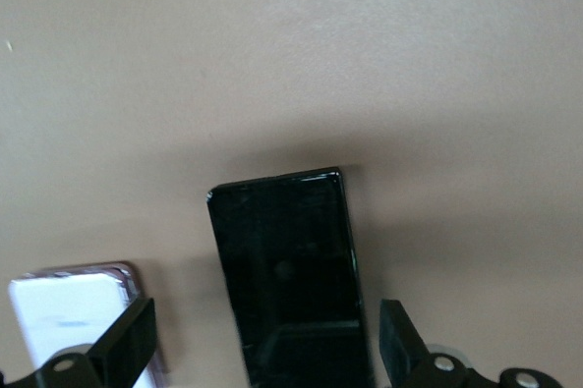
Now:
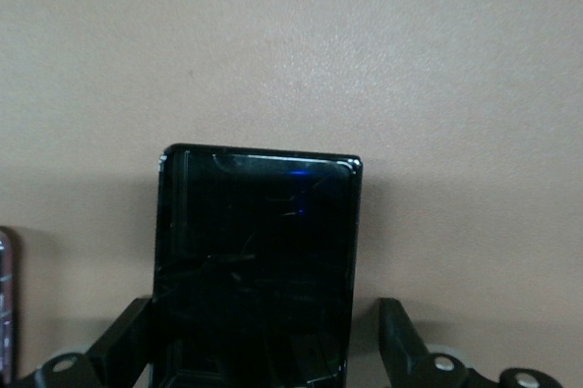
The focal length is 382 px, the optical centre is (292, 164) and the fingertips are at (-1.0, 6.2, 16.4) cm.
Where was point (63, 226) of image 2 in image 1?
[160, 252]
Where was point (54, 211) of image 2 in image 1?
[150, 245]
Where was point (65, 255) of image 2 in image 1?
[167, 271]
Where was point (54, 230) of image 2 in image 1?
[155, 256]
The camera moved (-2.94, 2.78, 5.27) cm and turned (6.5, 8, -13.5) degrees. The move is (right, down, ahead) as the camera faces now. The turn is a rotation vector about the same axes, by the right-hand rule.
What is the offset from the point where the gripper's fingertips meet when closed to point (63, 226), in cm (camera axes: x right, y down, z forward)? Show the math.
Same point in image 1: (160, 252)
Lens distortion: small
Without the rotation = (160, 252) rotated by (-6.5, -8, 13.5) degrees = (68, 263)
Disparity in y = 263 − 226 = 37 px
Pixels from centre = 263 − 164 = 99 px
Depth = (focal length × move down − pixels from centre × move ahead) ÷ disparity = (382 × 2.78 − 99 × 5.27) ÷ 37 = (1061.96 − 521.73) ÷ 37 = 540.23 ÷ 37 = 14.6 cm
Right of the camera = (x − centre x) × depth ÷ focal length = (63 − 292) × 14.6 ÷ 382 = -8.8 cm
Down from the camera = (y − centre y) × depth ÷ focal length = (226 − 164) × 14.6 ÷ 382 = 2.4 cm
Offset = (right, down, depth) − fingertips = (-8.8, 2.4, 14.6) − (-1.0, 6.2, 16.4) = (-7.8, -3.8, -1.8) cm
Is that point where the fingertips would close? no
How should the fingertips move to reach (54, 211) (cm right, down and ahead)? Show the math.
Same point in image 1: (150, 245)
Lens distortion: small
Without the rotation = (150, 245) rotated by (-6.5, -8, 13.5) degrees = (59, 253)
Disparity in y = 253 − 211 = 42 px
Pixels from centre = 253 − 164 = 89 px
Depth = (focal length × move down − pixels from centre × move ahead) ÷ disparity = (382 × 2.78 − 89 × 5.27) ÷ 42 = (1061.96 − 469.03) ÷ 42 = 592.93 ÷ 42 = 14.1 cm
Right of the camera = (x − centre x) × depth ÷ focal length = (54 − 292) × 14.1 ÷ 382 = -8.8 cm
Down from the camera = (y − centre y) × depth ÷ focal length = (211 − 164) × 14.1 ÷ 382 = 1.7 cm
Offset = (right, down, depth) − fingertips = (-8.8, 1.7, 14.1) − (-1.0, 6.2, 16.4) = (-7.8, -4.5, -2.3) cm
Is that point where the fingertips would close? no
